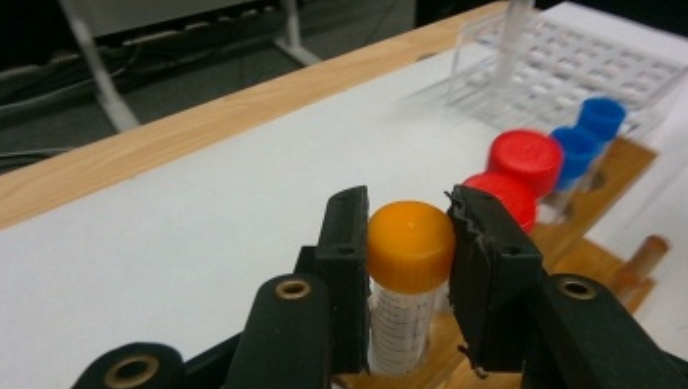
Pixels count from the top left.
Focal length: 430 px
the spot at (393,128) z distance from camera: 36.5 cm
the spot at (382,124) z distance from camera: 37.0 cm
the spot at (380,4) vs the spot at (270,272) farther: the spot at (380,4)
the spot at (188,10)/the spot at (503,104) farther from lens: the spot at (188,10)
